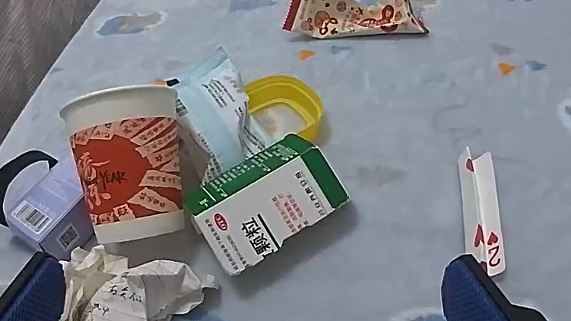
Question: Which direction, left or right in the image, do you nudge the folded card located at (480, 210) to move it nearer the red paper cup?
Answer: left

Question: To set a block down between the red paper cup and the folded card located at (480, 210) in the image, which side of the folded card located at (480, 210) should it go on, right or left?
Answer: left

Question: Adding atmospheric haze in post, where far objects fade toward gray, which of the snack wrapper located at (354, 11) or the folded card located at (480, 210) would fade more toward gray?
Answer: the snack wrapper

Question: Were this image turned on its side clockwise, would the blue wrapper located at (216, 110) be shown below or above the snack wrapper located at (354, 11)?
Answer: above

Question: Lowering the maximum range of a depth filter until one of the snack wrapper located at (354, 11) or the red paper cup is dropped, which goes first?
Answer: the snack wrapper

